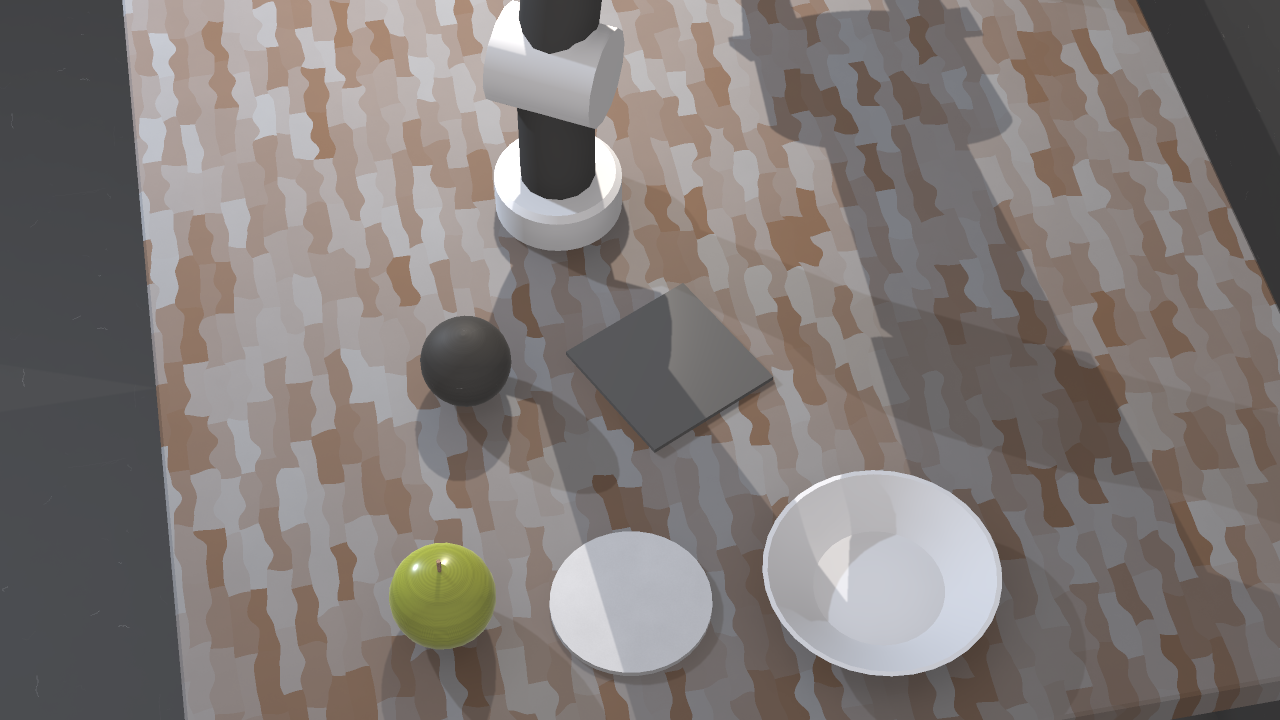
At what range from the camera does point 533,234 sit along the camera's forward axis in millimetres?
1488

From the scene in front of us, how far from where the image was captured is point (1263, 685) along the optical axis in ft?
4.33

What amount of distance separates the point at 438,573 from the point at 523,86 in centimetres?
31.2

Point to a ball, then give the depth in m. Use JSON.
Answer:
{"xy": [465, 361], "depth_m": 1.385}

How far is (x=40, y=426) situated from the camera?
2.27m

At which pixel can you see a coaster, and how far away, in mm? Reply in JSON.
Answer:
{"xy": [630, 603], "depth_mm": 1339}

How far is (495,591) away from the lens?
4.302 ft

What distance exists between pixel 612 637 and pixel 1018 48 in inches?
22.08

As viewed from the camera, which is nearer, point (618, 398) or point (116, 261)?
point (618, 398)

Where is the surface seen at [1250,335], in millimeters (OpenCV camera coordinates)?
(395, -16, 1465)

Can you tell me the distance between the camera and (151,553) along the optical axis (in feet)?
7.17

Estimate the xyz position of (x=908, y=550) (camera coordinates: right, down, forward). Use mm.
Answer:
(161, 115, 1362)

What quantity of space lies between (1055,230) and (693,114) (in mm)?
262

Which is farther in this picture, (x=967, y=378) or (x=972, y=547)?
(x=967, y=378)

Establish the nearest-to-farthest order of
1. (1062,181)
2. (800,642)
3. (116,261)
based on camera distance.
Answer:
(800,642) < (1062,181) < (116,261)

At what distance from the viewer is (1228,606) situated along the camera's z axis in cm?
134.5

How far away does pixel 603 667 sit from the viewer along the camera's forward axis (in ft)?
4.31

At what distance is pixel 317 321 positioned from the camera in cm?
146.6

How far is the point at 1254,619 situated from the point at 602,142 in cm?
52.1
